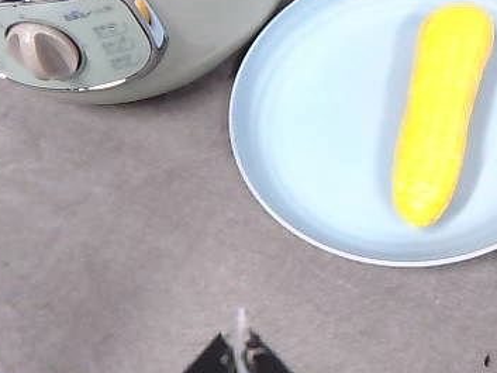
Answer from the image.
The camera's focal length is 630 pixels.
> Need to know the nearer one: the plate near (310,113) or the corn near (439,113).
the corn
> Exceeds 2 centimetres in width: the corn near (439,113)?
yep
